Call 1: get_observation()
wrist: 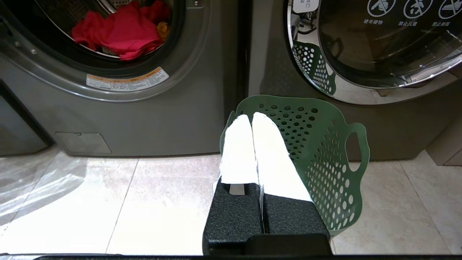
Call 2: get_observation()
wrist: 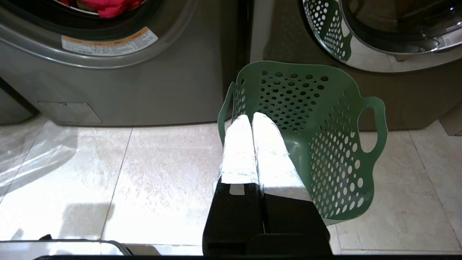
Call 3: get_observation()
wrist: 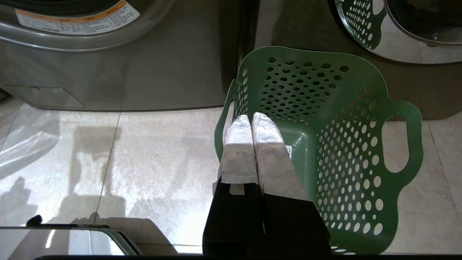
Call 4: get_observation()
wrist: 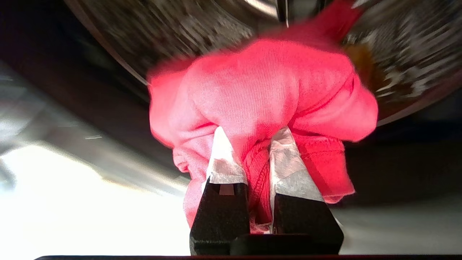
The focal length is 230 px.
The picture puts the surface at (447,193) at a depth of 0.155 metres.
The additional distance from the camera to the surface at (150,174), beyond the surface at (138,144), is 0.053 metres.
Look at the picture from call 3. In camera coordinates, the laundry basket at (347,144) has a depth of 0.540 metres.
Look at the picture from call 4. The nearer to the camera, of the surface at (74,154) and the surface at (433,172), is the surface at (433,172).
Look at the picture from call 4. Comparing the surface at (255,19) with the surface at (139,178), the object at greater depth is the surface at (255,19).
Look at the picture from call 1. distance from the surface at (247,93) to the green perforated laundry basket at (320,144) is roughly 0.274 metres
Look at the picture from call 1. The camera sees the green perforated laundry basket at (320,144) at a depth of 0.712 metres.
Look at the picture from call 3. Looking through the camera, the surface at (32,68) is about 0.542 metres away.
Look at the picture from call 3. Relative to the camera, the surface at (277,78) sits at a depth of 0.556 metres.
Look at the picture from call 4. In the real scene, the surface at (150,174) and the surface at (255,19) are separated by 0.483 metres, point to point.
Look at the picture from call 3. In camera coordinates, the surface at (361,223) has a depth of 0.419 metres.
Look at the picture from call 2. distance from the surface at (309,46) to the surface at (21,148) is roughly 0.972 metres
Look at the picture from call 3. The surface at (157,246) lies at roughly 0.600 metres from the camera.
